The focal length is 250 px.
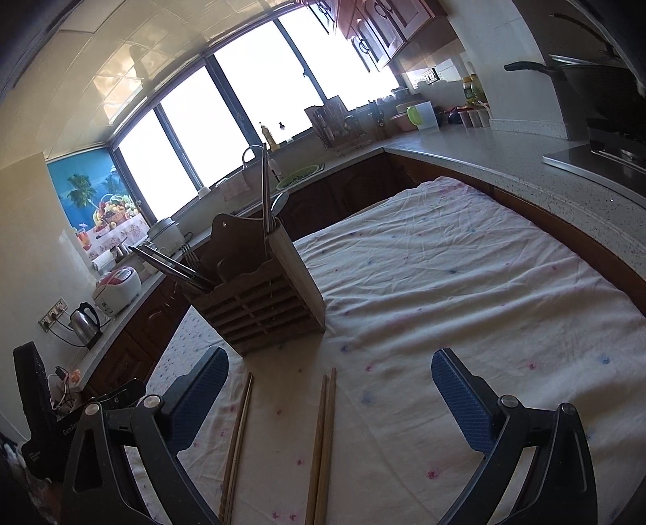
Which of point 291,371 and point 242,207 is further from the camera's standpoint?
point 242,207

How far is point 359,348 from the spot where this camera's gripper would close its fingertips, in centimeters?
14.3

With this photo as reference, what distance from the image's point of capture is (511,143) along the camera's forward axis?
0.427 metres

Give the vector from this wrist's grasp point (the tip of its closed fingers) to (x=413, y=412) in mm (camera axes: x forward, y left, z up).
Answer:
(45, -69, -74)

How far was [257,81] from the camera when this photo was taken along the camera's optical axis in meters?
1.494

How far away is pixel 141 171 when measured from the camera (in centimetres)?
177.8

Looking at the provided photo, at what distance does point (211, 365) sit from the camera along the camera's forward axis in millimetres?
90

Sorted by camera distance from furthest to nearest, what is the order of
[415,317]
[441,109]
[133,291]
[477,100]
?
[441,109] > [133,291] > [477,100] > [415,317]

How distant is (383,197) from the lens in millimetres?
1297

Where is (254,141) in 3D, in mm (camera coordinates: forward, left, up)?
(1746, 600, 1108)

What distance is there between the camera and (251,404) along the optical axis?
256 millimetres

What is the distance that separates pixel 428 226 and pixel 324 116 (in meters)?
1.367

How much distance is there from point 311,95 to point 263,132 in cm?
49.6

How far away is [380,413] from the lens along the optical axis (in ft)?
0.616

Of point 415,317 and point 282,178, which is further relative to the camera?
point 282,178

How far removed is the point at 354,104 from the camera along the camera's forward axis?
159.8cm

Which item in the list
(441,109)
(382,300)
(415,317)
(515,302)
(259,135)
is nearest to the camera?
(515,302)

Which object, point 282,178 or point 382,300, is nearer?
point 382,300

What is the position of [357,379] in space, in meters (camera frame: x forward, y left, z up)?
(0.230, -0.029, -0.100)

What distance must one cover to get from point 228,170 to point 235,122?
0.425m

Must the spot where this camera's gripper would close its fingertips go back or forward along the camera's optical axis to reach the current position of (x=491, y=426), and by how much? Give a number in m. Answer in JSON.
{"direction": "back", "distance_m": 0.075}

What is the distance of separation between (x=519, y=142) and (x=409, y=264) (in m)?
0.487

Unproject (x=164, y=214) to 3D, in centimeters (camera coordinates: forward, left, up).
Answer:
(203.4, 163.2, 62.9)

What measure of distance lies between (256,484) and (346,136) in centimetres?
169.5

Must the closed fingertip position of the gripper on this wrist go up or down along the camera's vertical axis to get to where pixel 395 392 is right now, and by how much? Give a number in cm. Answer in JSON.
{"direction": "down", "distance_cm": 6.6}

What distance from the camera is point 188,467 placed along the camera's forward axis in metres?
0.198

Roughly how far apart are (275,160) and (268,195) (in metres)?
1.628
